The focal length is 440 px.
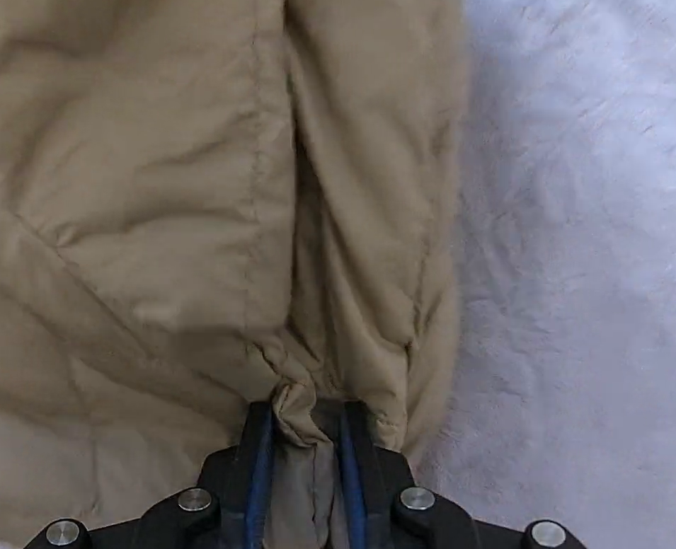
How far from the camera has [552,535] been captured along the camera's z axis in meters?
0.06

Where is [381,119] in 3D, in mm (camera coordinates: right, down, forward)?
(11, -40, 108)

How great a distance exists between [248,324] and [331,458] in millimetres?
41

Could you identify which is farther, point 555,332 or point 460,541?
point 555,332

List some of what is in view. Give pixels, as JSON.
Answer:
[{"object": "jacket", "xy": [90, 165]}]

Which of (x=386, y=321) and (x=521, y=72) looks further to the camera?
(x=521, y=72)

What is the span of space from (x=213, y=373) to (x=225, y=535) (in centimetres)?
4.9

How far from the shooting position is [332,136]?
108 mm

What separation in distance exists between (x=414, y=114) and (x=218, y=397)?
0.09m

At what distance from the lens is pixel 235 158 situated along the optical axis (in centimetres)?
10.5

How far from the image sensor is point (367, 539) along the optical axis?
0.07 metres

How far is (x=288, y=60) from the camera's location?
0.11 metres

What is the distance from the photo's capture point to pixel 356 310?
10.9 centimetres

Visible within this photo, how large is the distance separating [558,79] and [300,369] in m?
0.16

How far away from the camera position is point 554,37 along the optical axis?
0.16 m

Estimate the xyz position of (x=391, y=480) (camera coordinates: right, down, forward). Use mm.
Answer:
(12, 42, 83)

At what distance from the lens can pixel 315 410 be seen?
112mm

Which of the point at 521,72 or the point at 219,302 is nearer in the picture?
the point at 219,302
